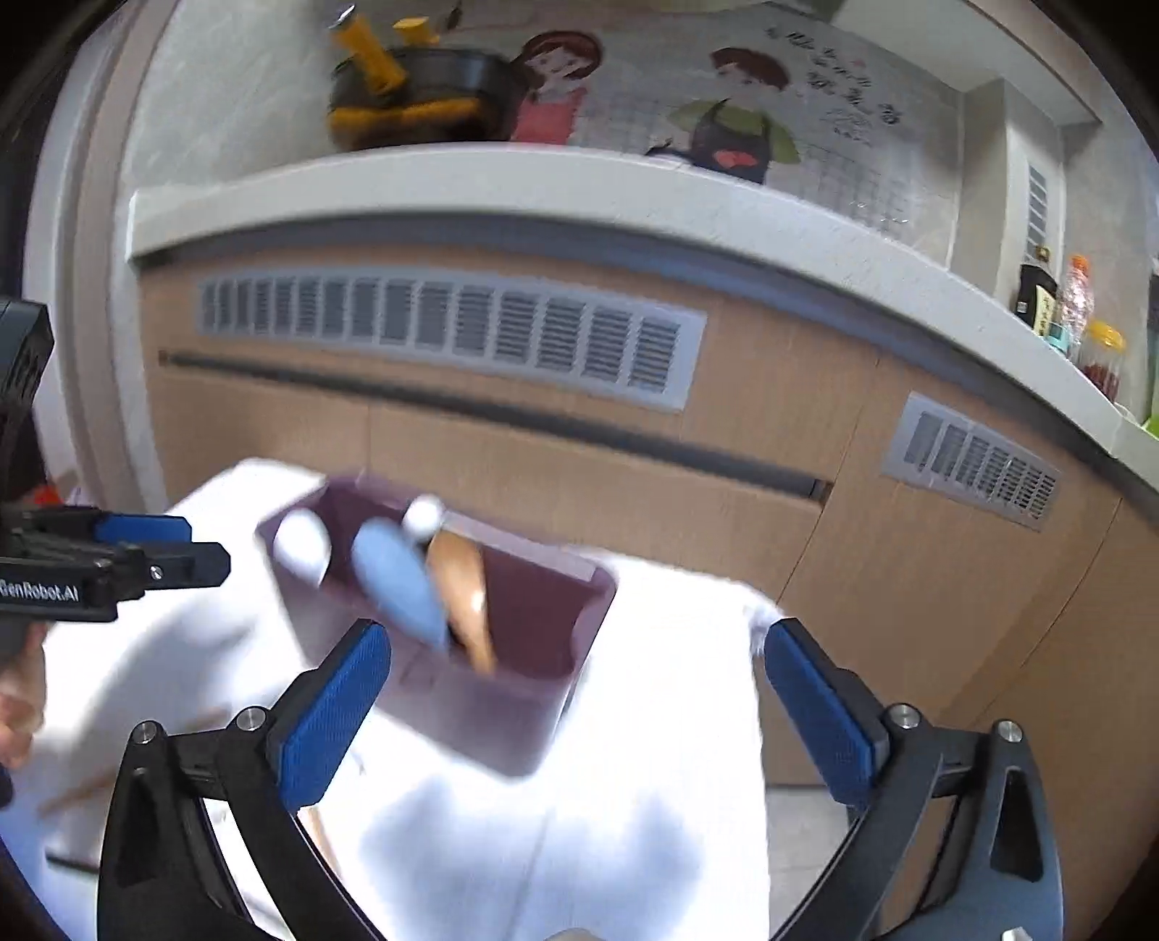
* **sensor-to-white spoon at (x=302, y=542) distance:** 212 mm.
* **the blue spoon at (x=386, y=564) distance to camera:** 195 mm.
